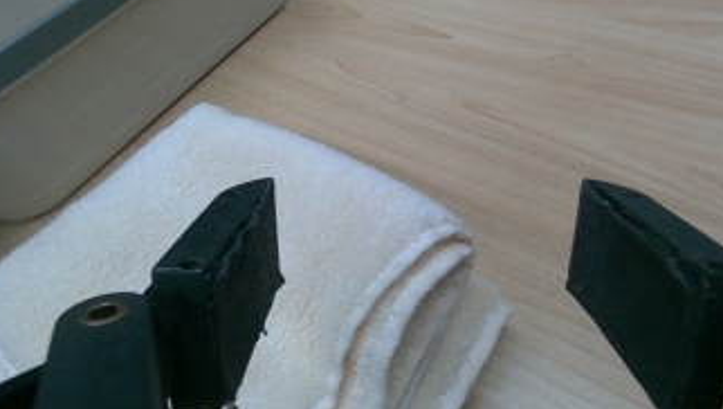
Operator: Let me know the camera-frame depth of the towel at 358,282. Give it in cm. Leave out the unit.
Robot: 15.1
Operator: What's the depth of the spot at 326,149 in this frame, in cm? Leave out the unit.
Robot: 18.9
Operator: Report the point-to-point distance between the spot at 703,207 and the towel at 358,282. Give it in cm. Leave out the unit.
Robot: 16.3
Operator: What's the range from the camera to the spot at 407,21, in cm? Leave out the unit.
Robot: 32.7
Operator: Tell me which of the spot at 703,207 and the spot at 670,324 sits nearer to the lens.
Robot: spot at 670,324
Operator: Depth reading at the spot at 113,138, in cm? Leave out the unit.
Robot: 28.6
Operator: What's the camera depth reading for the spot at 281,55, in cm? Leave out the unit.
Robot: 32.8
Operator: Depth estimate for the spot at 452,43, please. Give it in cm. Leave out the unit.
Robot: 30.4
